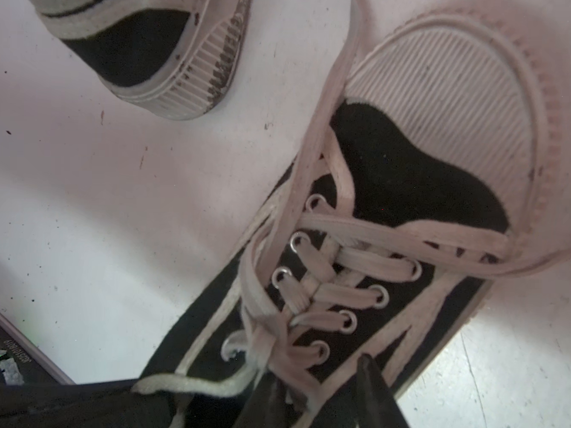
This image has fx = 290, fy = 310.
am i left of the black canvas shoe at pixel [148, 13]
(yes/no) No.
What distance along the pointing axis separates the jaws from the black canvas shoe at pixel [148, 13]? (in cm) 8.7 centimeters.
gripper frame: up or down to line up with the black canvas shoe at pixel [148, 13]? Up.
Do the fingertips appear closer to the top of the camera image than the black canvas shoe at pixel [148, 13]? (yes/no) No.
